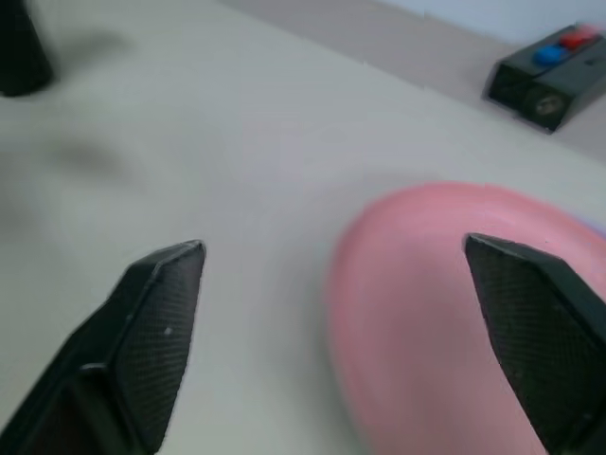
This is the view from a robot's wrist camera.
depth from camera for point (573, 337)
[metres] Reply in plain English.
From where the picture was taken, point (573, 337) is about 0.062 m away.
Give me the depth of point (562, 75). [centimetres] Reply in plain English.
The estimated depth of point (562, 75) from the camera is 35.8 cm.
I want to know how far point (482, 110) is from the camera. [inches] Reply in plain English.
Point (482, 110) has a depth from the camera of 15.2 in.
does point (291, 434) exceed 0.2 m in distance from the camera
no
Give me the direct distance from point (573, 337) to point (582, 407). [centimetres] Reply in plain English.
The distance of point (573, 337) from point (582, 407) is about 1.1 cm.
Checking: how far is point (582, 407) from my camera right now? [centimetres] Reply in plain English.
Point (582, 407) lies at roughly 6.1 cm from the camera.
